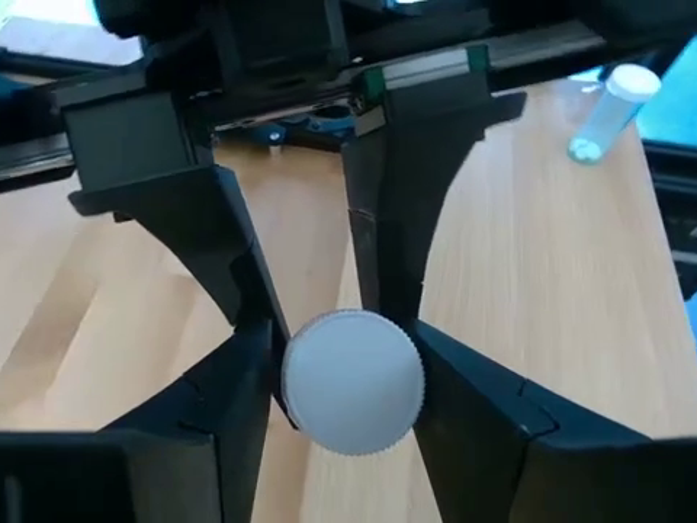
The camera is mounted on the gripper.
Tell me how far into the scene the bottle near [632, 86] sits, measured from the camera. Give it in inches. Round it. Its depth is about 11 in.
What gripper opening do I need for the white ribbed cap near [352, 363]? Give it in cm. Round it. Probably around 3 cm.
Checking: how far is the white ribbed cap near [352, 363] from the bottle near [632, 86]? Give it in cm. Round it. I get 29 cm.
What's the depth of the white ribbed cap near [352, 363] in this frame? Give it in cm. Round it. Its depth is about 9 cm.
